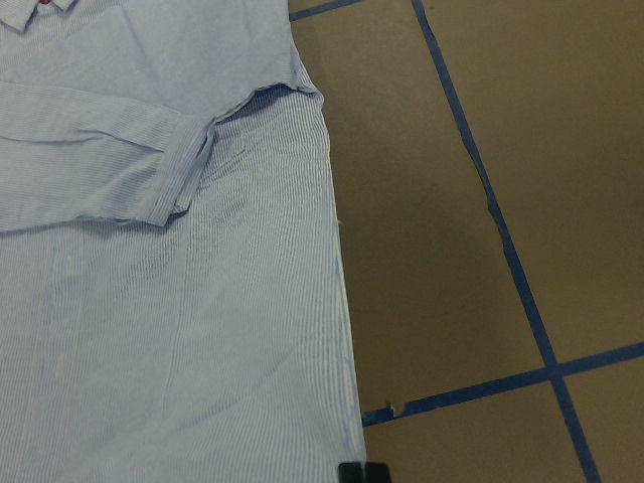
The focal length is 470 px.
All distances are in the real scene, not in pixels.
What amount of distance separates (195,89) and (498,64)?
28.6cm

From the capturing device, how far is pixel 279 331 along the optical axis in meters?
0.32

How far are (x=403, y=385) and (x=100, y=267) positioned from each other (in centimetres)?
27.5

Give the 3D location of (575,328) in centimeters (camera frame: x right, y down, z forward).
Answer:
(19.1, 6.7, 35.2)

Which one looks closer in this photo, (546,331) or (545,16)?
(546,331)

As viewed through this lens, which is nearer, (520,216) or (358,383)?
(358,383)

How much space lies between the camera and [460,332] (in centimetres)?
36.1

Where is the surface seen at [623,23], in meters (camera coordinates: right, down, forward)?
(0.277, -0.200, 0.426)

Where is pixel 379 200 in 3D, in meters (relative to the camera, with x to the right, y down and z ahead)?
(0.049, -0.034, 0.401)

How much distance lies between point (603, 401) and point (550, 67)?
28.6 centimetres

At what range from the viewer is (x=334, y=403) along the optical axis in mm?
245

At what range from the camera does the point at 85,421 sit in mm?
359

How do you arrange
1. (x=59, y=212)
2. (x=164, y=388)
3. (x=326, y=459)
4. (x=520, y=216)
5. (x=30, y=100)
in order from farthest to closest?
(x=30, y=100)
(x=59, y=212)
(x=520, y=216)
(x=164, y=388)
(x=326, y=459)

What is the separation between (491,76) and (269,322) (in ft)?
0.98

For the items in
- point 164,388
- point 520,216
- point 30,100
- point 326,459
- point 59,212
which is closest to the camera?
point 326,459

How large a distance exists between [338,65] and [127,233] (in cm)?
25.0

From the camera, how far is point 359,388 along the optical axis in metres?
0.36

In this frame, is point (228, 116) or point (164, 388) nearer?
point (164, 388)

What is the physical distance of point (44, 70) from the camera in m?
0.48

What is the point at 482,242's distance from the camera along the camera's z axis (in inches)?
14.97

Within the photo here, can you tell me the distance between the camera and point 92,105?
452 mm

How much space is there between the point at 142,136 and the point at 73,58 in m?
0.13

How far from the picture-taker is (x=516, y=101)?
0.41 metres
